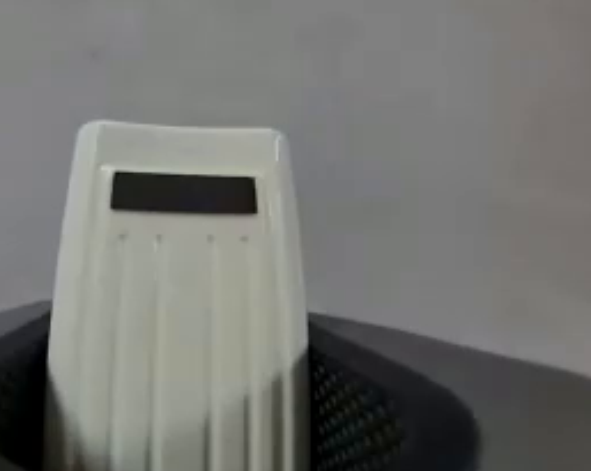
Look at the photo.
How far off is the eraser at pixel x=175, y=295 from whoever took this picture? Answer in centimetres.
Maybe 7.7 centimetres.

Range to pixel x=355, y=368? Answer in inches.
Its depth is about 3.0 inches.

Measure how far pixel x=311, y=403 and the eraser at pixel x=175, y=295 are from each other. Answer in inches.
Straight line: 1.7 inches.

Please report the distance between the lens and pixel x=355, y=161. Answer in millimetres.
Around 160 millimetres.

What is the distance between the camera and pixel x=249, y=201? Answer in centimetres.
I'd estimate 8.4 centimetres.

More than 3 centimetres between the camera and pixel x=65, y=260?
yes

